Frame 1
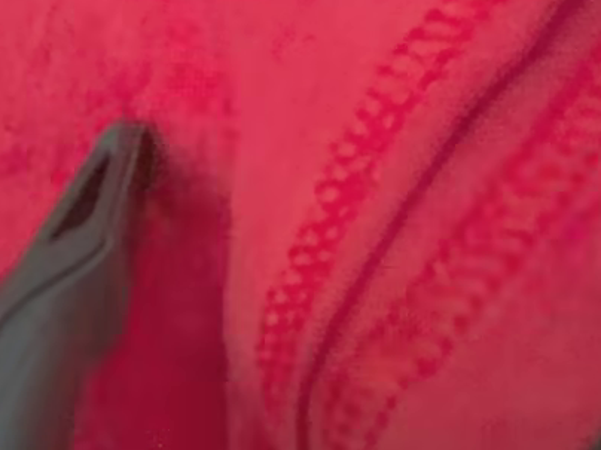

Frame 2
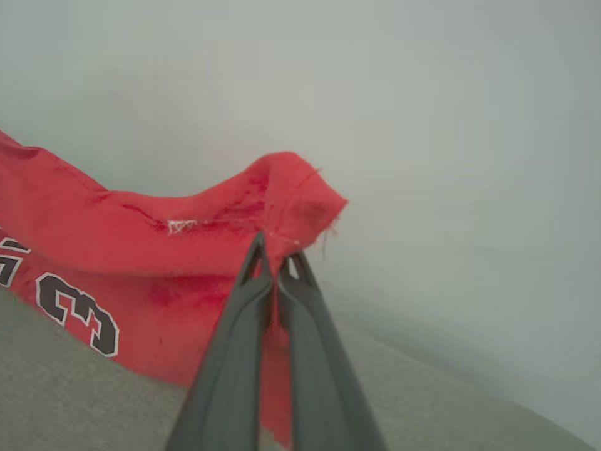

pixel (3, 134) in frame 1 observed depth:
112 mm.
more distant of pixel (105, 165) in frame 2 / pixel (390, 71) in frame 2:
Pixel (105, 165) in frame 2.
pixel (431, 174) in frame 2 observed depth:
320 mm.
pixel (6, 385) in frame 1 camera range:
69 mm.
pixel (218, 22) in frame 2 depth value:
299 mm.
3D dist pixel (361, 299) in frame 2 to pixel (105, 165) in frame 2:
434 mm.
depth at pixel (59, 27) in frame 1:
106 mm.
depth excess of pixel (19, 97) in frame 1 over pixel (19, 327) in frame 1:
36 mm.
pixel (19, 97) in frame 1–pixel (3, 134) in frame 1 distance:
7 mm.
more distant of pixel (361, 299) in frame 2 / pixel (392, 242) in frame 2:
Pixel (361, 299) in frame 2.
